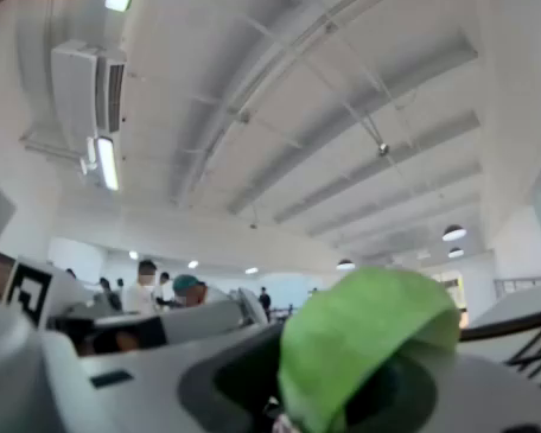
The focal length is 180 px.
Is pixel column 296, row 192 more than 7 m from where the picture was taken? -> nope
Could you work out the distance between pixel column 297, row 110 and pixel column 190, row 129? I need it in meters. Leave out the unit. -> 1.69
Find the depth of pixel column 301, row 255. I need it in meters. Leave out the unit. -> 6.32
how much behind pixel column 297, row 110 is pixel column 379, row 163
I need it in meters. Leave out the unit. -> 0.93
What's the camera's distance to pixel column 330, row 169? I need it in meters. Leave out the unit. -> 3.83
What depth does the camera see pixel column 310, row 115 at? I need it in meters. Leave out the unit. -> 2.59
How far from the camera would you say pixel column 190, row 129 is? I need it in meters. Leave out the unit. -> 2.77
